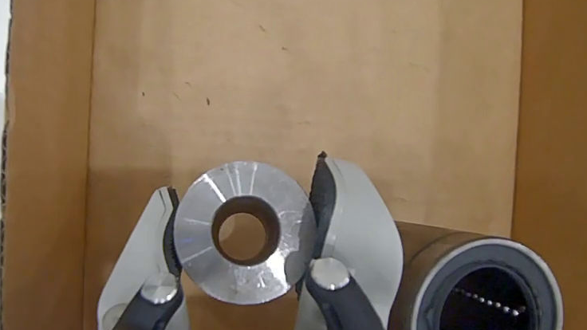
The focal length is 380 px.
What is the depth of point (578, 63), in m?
0.15
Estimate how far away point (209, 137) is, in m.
0.17
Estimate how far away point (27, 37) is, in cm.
10.7
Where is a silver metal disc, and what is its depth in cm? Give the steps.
Pixel: (258, 189)
Endpoints: (234, 303), (254, 161)
Apparent size = sqrt((254 - 234)**2 + (303 - 161)**2) = 143 px
Actual size ~ 4.0 cm
Distance from the camera = focal length * actual size / apparent size = 380 * 4.0 / 143 = 10.6 cm
